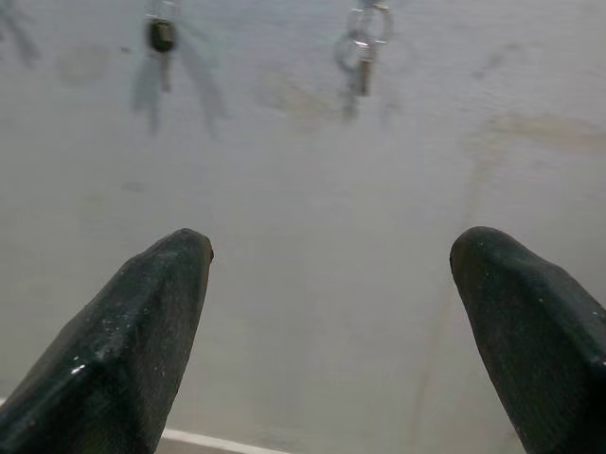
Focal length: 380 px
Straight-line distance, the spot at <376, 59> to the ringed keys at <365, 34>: 3 centimeters.
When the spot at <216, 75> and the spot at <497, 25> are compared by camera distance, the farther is the spot at <216, 75>.
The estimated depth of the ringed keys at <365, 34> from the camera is 43 centimeters.
